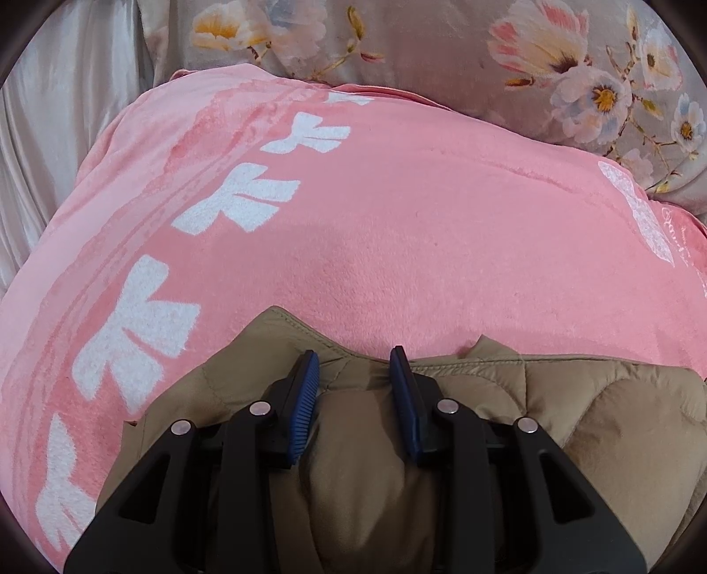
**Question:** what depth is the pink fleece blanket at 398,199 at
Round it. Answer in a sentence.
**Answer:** From the lens, the pink fleece blanket at 398,199 is about 9 inches away.

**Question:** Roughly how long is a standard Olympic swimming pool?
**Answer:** 50 metres

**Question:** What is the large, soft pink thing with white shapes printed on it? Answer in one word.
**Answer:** Blanket

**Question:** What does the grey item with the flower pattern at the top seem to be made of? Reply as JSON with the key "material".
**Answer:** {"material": "fabric"}

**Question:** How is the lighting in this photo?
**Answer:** Soft and fairly even

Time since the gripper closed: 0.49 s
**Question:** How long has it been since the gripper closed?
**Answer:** It has been 0.49 s since the gripper closed.

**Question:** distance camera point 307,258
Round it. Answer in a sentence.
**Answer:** Seen from the camera, point 307,258 lies at a depth of 7 inches.

